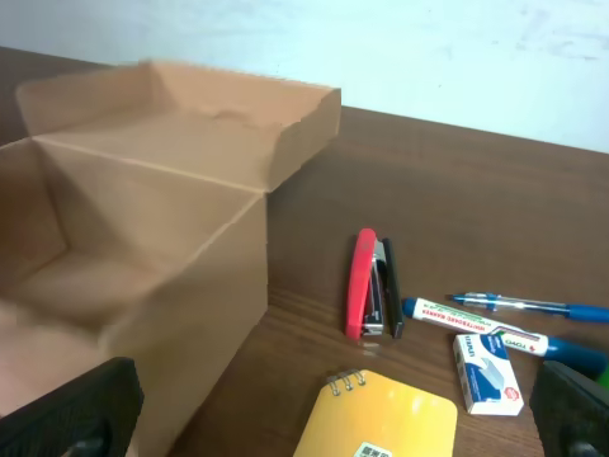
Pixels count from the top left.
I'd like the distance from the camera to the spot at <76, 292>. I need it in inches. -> Around 13.0 in.
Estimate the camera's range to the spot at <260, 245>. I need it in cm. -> About 27.0 cm from the camera.
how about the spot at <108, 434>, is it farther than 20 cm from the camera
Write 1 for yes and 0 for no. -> 0
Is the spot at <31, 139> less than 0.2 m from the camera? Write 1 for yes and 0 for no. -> 0
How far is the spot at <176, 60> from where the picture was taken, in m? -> Its depth is about 0.699 m.
